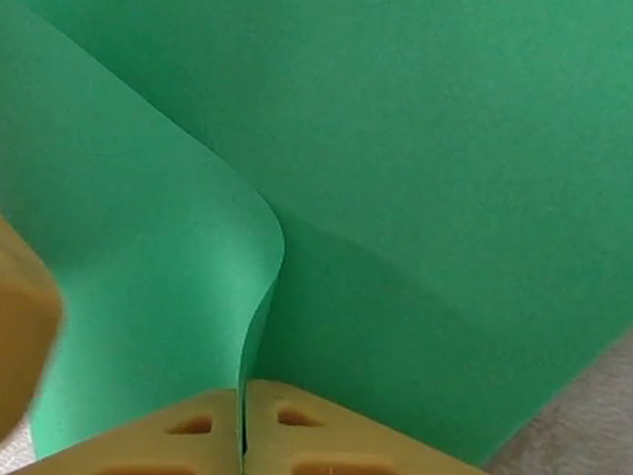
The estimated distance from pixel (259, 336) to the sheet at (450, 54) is 0.042 m.
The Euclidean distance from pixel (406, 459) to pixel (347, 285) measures 0.021 m.
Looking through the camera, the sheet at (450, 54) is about 0.077 m away.
